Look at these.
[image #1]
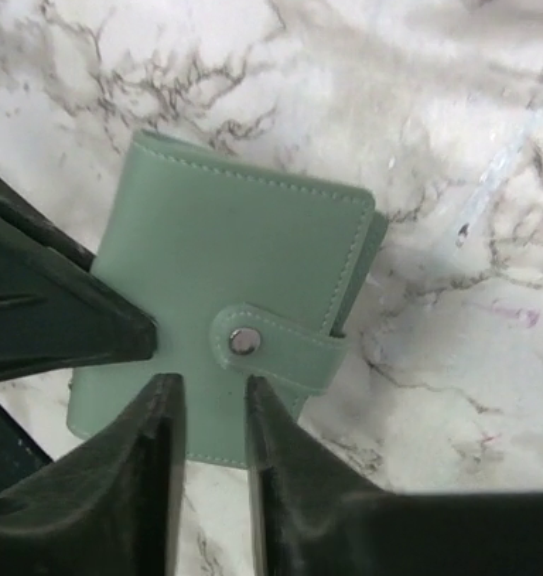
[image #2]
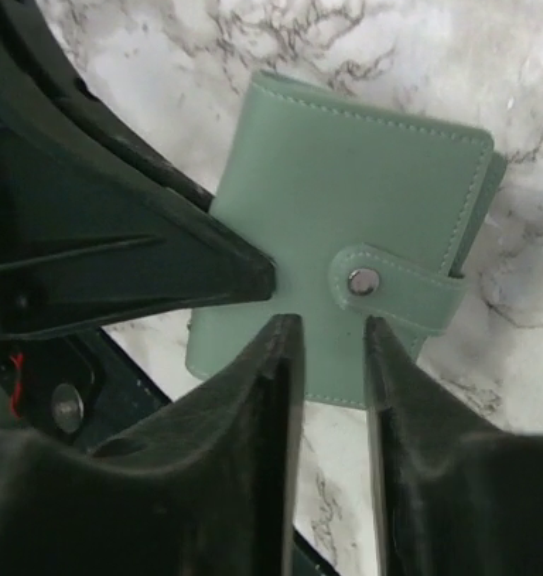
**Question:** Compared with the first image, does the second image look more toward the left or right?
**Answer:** Left.

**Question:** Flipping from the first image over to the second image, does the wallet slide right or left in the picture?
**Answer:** Right.

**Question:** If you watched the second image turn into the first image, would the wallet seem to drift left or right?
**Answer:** Left.

